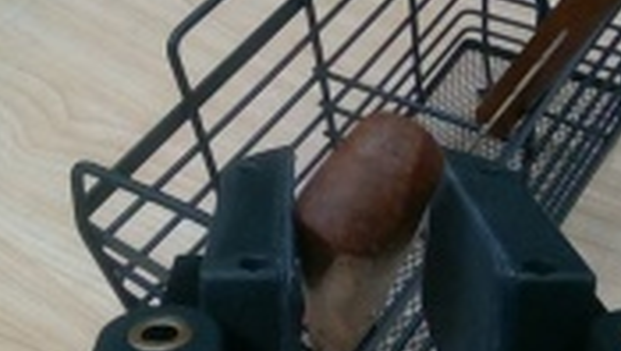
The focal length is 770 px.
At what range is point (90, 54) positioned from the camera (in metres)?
0.45

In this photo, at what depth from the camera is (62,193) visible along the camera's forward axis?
379 mm

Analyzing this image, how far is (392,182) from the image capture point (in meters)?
0.10

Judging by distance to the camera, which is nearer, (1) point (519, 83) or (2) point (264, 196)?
(2) point (264, 196)

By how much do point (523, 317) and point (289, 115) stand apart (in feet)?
1.05

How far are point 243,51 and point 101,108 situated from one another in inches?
8.44

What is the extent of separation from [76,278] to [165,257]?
0.135 feet

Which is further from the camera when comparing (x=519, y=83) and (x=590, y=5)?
(x=519, y=83)

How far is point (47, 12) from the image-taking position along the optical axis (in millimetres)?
488

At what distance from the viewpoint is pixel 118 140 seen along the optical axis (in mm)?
396

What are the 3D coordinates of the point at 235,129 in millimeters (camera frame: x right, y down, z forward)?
(-38, -23, 389)

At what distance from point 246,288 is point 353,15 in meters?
0.38

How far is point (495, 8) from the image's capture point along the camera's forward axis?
0.42m

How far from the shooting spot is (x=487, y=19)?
0.39 meters

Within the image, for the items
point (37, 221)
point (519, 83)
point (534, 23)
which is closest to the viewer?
point (519, 83)

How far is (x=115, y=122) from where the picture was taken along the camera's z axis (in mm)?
407

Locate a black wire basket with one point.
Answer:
(495, 19)

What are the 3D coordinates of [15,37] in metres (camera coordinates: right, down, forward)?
(-0.184, -0.086, 0.476)
